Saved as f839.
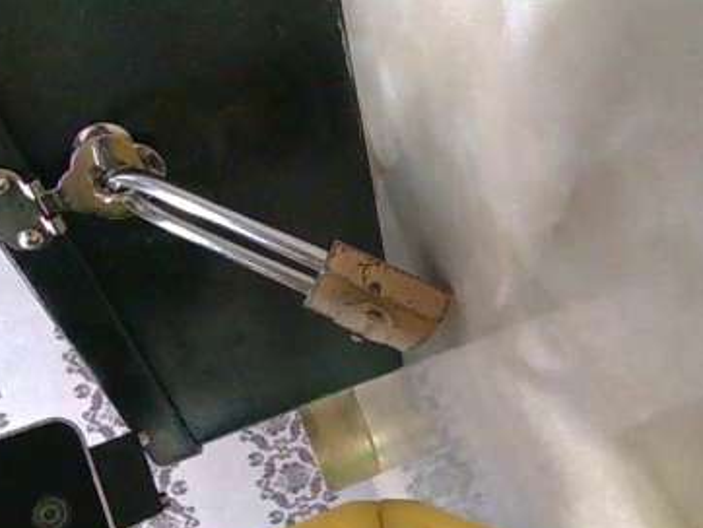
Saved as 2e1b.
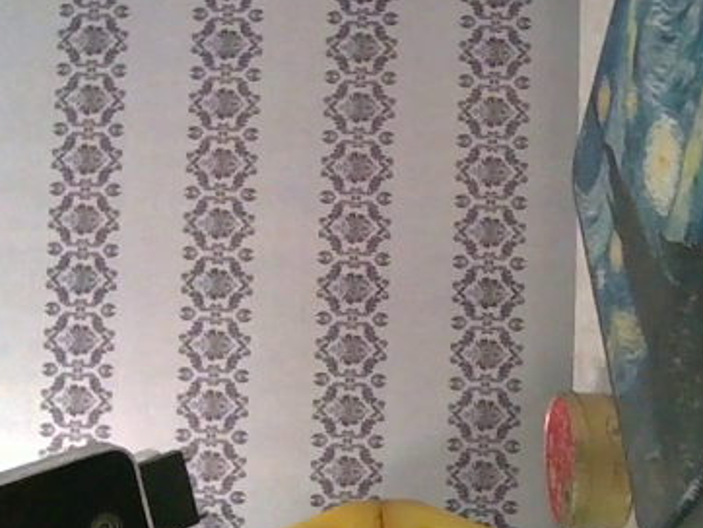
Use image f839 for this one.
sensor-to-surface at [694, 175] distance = 6.0 centimeters
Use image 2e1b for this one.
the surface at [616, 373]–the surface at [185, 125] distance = 58.0 centimeters
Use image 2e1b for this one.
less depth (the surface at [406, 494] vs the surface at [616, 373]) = The surface at [616, 373]
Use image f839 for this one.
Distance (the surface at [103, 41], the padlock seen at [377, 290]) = 7.0 centimeters
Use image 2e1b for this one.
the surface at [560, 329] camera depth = 74.4 centimeters
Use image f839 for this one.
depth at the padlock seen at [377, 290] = 15.0 centimeters
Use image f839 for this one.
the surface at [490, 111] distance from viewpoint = 9.7 centimeters
